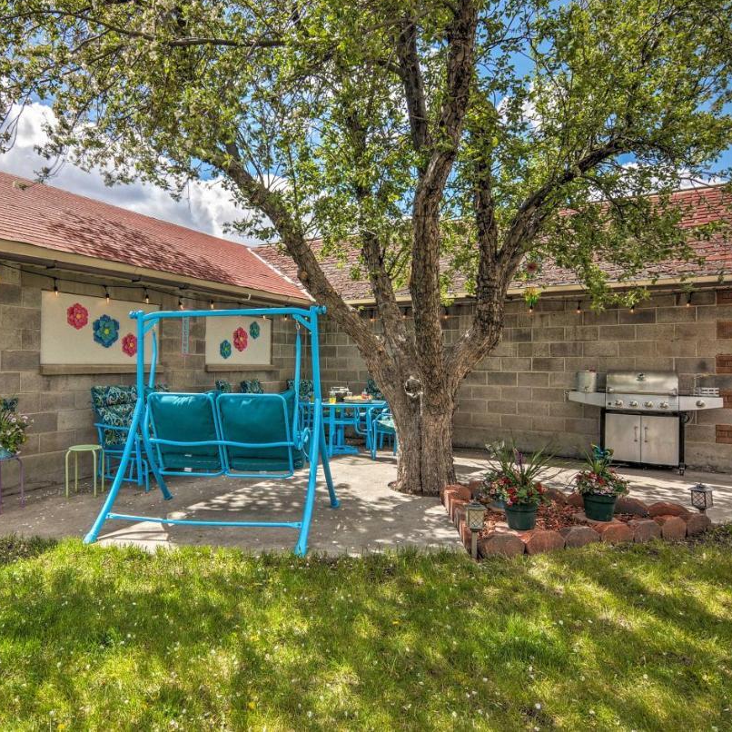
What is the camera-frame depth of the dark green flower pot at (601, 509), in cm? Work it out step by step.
Edge pixels: (582, 500), (617, 500)
Physical span parallel to the image plane: about 30.9 cm
Apparent span = 617 - 582 = 35 px
Focal length: about 520 px
Distance from the camera = focal length * physical span / apparent span = 520 * 30.9 / 35 = 459.1 cm
